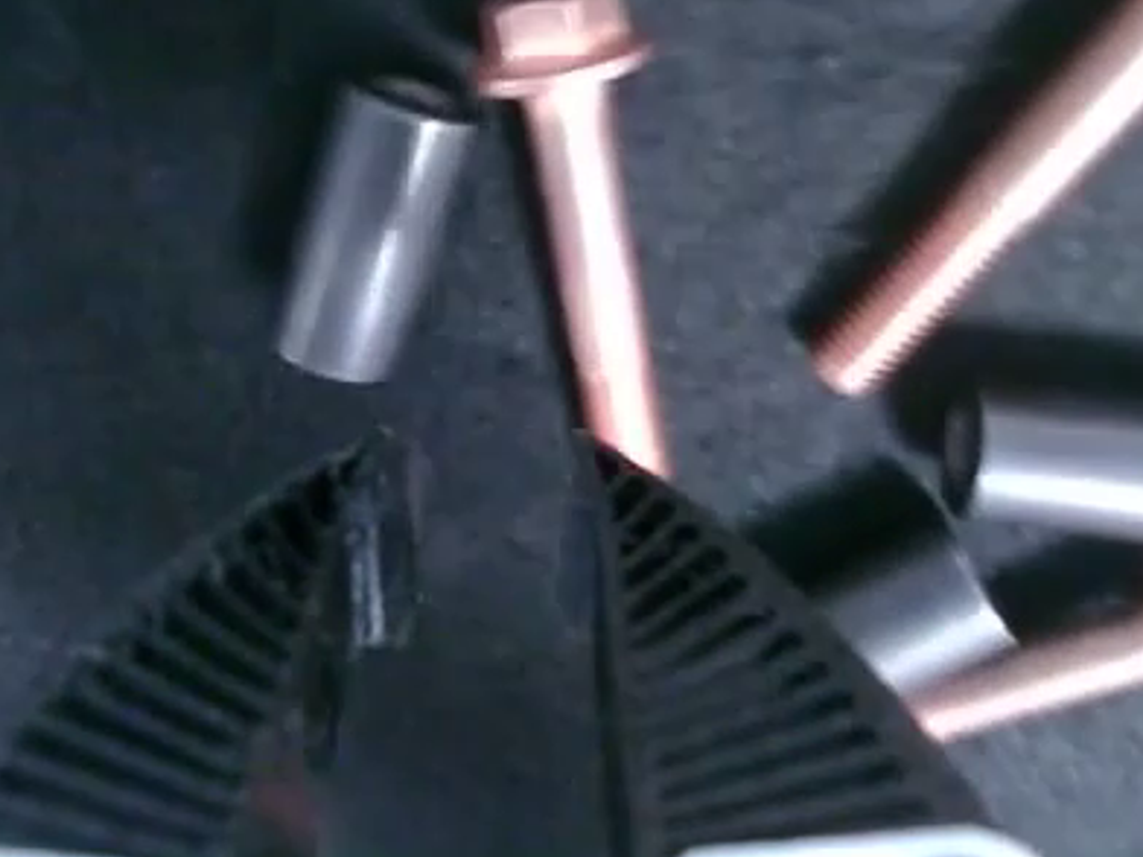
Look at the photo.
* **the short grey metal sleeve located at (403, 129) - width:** 0.017 meters
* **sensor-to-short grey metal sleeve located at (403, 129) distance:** 0.166 meters
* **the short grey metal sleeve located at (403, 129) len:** 0.041 meters
